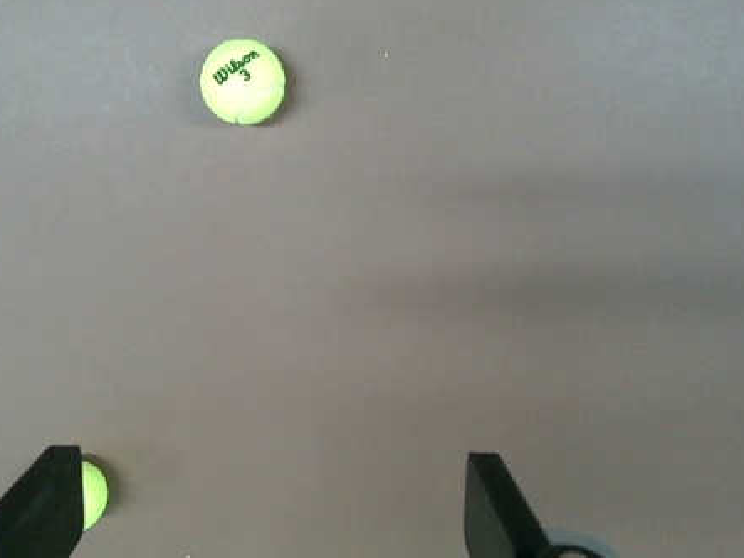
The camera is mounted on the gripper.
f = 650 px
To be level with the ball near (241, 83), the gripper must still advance 0.36 m.
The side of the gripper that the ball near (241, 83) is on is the left.
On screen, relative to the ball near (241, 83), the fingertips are lower.
